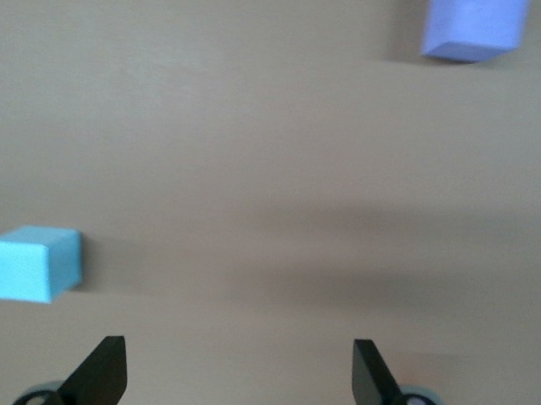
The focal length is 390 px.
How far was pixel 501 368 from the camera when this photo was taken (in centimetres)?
44.6

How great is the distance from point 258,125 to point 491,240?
0.28 meters

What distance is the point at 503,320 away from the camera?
1.427ft

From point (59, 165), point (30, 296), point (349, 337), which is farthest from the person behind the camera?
point (349, 337)

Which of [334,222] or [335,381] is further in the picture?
[335,381]

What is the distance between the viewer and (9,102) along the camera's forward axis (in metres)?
0.40

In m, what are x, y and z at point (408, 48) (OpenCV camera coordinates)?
(0.138, -0.154, 0.385)

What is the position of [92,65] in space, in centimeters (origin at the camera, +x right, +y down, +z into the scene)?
(-18.4, -14.1, 39.5)

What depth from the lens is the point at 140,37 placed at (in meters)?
0.39

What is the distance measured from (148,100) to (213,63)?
0.255 ft

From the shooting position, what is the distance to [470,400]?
0.45 meters

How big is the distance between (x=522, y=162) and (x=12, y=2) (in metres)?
0.55

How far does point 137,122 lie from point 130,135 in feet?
0.05

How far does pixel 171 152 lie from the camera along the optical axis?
0.41 m

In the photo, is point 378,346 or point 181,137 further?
point 378,346

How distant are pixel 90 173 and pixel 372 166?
0.30 m

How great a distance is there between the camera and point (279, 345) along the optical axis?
17.61 inches

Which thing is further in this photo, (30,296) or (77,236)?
(77,236)

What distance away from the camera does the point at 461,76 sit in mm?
389

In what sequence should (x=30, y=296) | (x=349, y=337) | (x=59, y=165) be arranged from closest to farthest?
(x=30, y=296)
(x=59, y=165)
(x=349, y=337)

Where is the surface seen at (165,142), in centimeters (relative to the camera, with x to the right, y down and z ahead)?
(-11.1, -6.4, 40.8)

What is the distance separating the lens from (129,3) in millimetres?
384

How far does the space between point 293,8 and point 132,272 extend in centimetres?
33.0
